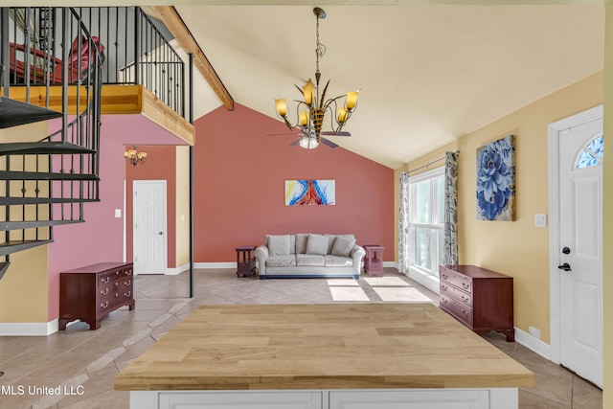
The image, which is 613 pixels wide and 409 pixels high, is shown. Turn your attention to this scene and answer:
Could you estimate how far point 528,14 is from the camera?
2.24 m

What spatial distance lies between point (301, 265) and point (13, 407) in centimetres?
462

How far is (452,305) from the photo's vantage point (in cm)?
377

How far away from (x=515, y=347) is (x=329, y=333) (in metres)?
3.00

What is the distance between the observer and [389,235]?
7652 millimetres

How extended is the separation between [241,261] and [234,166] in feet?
7.26

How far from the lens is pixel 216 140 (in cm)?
760

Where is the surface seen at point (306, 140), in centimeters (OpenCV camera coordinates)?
(-1, -74, 374)

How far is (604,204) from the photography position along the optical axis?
0.94m

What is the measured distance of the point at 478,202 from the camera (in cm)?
395

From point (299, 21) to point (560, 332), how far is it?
3823mm

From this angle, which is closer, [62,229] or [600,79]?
[600,79]

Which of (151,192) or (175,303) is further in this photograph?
(151,192)

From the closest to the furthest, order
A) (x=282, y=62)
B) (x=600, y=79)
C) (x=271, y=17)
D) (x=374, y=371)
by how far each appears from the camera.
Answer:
1. (x=374, y=371)
2. (x=600, y=79)
3. (x=271, y=17)
4. (x=282, y=62)

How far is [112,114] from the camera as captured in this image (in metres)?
3.14

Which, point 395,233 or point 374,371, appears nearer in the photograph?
point 374,371

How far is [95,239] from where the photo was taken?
427 centimetres

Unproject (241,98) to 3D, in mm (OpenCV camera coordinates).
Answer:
(-1421, -2336, 7102)

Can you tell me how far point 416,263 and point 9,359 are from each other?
20.1ft

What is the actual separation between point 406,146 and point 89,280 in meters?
5.05

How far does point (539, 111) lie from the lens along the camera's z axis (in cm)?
304

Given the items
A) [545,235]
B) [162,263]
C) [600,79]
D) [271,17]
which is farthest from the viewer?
[162,263]

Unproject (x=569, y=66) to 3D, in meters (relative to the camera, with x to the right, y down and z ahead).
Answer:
(2.05, -1.07, 2.52)
